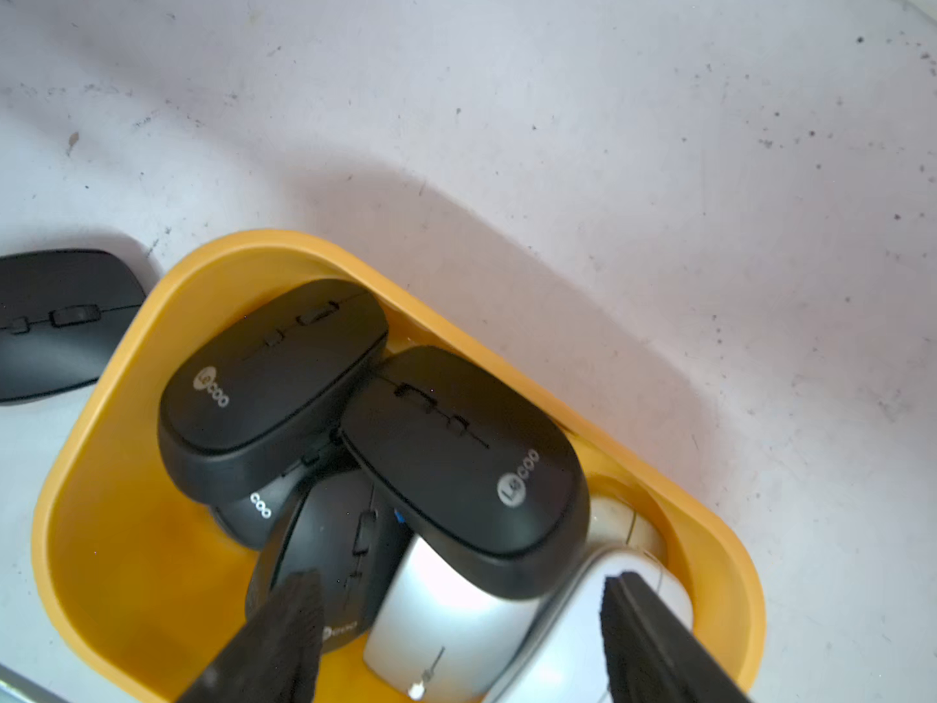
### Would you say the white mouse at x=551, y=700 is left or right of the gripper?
Should be right.

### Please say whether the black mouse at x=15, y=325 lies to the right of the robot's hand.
No.

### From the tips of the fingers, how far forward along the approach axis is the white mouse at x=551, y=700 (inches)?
That'd be 1.3 in.

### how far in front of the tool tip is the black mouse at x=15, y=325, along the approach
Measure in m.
Estimated 0.102 m.

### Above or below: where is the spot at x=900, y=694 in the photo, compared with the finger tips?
In the photo, the spot at x=900, y=694 is below the finger tips.

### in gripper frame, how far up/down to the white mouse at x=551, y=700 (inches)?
Go 4.0 in down.

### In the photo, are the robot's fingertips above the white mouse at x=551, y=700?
Yes.

